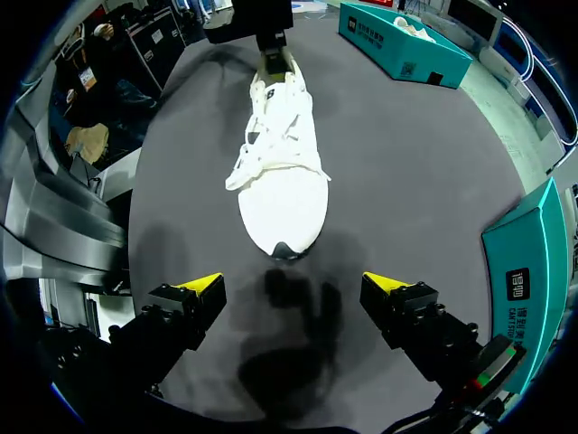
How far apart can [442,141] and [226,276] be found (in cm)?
44.6

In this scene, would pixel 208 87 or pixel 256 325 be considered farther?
pixel 208 87

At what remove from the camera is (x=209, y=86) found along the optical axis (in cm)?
37.2

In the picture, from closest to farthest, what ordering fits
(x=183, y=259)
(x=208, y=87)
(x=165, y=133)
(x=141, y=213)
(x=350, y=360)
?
(x=350, y=360) → (x=183, y=259) → (x=141, y=213) → (x=165, y=133) → (x=208, y=87)

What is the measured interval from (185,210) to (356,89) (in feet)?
1.297

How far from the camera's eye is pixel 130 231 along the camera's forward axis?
254 millimetres

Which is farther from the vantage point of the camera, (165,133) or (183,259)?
(165,133)

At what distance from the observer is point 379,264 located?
218 mm

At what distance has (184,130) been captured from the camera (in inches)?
12.63

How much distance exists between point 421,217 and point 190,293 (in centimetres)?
28.6

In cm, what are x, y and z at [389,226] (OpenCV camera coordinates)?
(13.0, 2.5, 23.4)

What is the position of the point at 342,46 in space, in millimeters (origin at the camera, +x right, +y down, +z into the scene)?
(154, -499, 420)

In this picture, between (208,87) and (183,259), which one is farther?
(208,87)

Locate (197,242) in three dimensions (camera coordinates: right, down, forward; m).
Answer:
(-0.134, 0.049, 0.242)

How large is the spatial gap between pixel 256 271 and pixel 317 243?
8.4cm

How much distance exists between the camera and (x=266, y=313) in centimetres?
20.7

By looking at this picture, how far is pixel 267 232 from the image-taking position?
0.620ft

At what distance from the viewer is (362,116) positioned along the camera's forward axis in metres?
0.303

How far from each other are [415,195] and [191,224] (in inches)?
13.21

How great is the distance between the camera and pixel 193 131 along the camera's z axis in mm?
317

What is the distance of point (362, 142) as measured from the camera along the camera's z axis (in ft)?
0.926

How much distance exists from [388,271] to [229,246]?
0.687 feet

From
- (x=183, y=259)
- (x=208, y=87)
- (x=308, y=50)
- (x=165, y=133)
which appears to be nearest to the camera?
(x=183, y=259)
